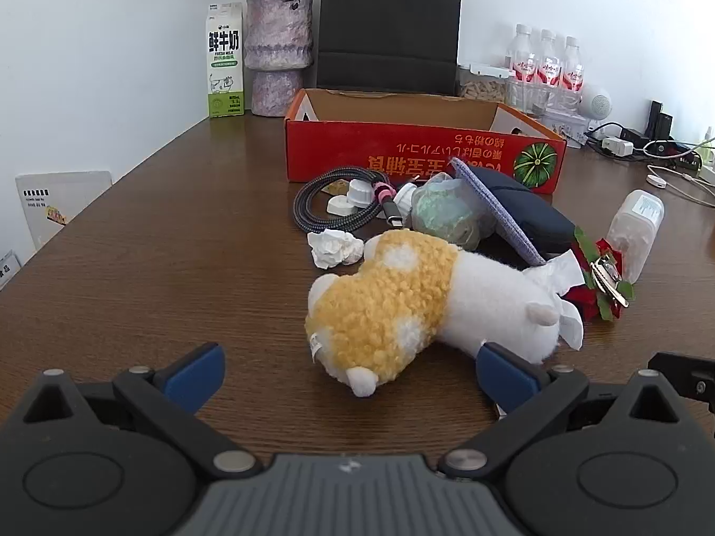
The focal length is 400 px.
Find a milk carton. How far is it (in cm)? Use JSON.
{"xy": [223, 16], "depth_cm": 63.2}
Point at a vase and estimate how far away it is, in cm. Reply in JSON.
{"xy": [279, 38], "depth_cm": 62.9}
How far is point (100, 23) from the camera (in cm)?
69.6
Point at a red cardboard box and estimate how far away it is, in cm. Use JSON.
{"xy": [406, 136], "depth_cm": 40.2}
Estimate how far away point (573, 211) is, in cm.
40.9
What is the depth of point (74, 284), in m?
0.259
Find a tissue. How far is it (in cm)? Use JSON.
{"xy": [332, 248], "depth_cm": 28.3}
